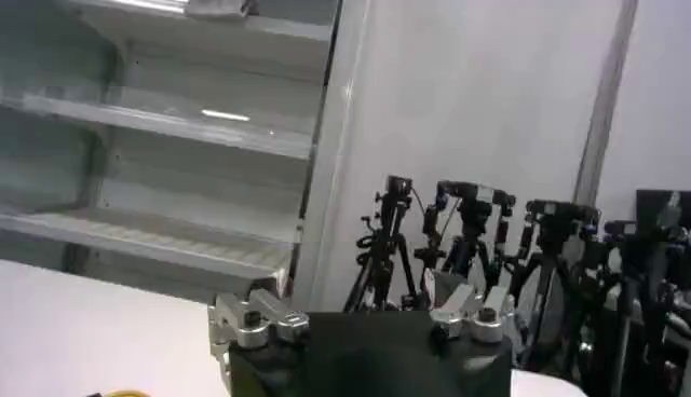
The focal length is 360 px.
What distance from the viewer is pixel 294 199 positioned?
137.3 centimetres

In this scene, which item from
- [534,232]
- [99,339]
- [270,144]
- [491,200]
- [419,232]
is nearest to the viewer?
[99,339]

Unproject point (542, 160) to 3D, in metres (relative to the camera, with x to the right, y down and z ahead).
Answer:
(0.832, -0.195, 1.536)

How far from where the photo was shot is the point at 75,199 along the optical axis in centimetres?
133.5

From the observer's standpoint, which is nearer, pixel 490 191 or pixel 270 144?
pixel 270 144

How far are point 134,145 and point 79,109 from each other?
14.23 inches

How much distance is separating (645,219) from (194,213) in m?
1.85

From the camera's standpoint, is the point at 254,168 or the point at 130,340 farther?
the point at 254,168

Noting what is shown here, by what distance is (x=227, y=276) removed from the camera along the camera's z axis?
136.0cm

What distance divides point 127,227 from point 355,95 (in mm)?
1000

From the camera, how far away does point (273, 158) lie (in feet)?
4.50

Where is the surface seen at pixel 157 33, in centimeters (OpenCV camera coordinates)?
(-65.3, -58.0, 120.0)

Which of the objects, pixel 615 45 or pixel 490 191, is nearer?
pixel 490 191

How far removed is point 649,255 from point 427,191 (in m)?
0.78

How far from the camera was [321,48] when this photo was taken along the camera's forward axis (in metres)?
1.06

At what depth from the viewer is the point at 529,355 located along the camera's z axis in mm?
1054

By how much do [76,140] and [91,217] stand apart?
29.9cm

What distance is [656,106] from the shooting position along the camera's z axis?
150.4cm

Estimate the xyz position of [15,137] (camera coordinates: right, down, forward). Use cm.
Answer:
(-101.2, -20.5, 107.2)

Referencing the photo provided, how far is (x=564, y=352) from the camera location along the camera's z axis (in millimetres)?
1038

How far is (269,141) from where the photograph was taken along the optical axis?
1.03m

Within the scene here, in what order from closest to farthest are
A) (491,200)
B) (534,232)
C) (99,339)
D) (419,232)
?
(99,339)
(491,200)
(534,232)
(419,232)

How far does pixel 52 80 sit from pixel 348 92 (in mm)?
1025
